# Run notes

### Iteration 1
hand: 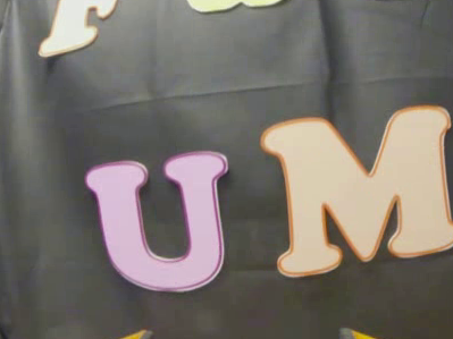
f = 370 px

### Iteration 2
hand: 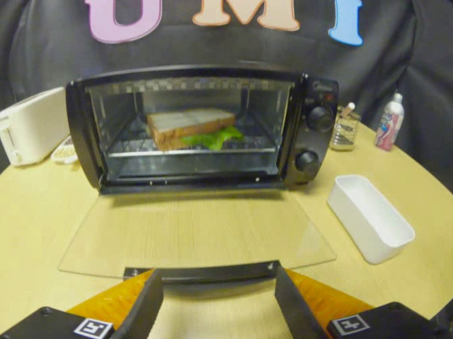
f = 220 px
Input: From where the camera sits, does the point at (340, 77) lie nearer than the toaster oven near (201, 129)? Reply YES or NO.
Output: NO
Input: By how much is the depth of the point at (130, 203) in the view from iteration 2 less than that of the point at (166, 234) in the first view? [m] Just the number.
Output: 0.393
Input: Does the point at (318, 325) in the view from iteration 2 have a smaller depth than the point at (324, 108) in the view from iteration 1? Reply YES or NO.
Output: YES
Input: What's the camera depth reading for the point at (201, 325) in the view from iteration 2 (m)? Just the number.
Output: 0.157
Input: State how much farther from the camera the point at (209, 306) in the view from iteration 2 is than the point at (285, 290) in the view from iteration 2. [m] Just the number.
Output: 0.066
